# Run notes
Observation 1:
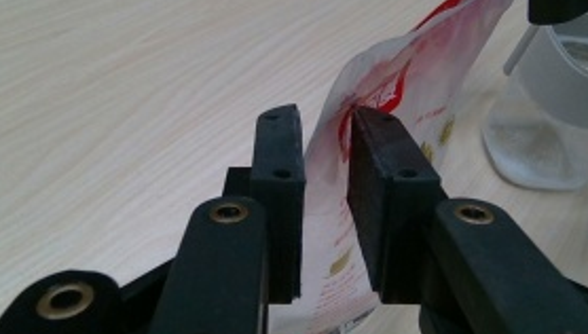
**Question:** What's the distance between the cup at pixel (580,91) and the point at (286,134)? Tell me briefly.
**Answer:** Looks like 24.3 cm.

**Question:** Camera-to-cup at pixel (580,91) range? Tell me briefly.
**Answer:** Maybe 26.6 cm.

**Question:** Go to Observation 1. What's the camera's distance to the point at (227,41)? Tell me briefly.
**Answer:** About 40.6 cm from the camera.

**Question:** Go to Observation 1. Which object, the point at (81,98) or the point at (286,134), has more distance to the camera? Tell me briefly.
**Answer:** The point at (81,98).

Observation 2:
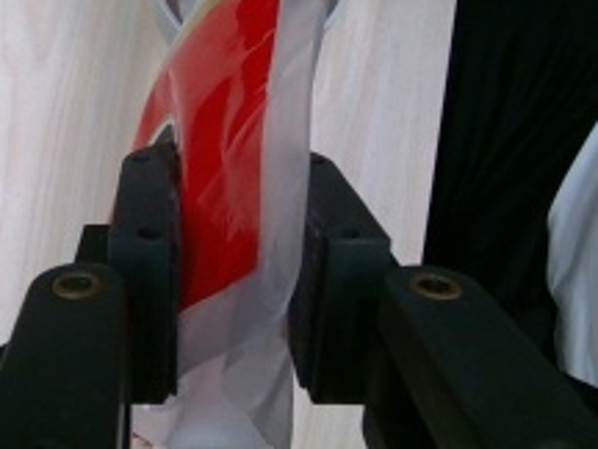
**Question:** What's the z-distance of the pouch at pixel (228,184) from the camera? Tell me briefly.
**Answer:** Looks like 9.1 cm.

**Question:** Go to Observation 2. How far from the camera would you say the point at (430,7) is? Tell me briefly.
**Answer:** Around 37.7 cm.

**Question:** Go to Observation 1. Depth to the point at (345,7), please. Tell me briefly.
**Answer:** Estimated at 46.3 cm.

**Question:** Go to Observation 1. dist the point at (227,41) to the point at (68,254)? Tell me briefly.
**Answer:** Best guess: 22.7 cm.

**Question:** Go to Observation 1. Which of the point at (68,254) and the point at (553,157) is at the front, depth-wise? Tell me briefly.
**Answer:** The point at (68,254).

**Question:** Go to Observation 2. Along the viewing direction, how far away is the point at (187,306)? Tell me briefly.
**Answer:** It's about 9.3 cm away.

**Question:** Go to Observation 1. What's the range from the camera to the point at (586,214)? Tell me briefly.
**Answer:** Its depth is about 32.4 cm.

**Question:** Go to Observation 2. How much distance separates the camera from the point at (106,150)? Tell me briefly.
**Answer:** I'd estimate 34.2 cm.

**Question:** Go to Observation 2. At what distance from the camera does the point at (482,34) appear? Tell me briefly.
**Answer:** 46.3 cm.

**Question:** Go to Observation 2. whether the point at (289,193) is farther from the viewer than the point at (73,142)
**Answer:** No.

